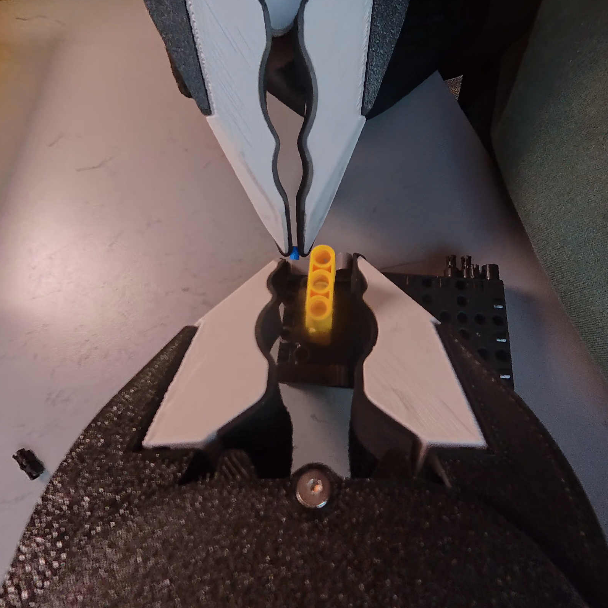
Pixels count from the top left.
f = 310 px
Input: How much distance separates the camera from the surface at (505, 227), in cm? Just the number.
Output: 17.4
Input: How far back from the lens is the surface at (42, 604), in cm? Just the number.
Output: 4.5
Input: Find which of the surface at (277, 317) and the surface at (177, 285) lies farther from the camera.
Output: surface at (177, 285)
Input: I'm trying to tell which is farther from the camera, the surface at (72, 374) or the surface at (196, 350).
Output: surface at (72, 374)
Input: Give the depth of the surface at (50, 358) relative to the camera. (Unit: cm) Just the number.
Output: 17.6
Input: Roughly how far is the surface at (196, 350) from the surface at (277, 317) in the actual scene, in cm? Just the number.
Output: 2.9
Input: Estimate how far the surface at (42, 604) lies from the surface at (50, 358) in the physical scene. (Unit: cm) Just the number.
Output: 16.5
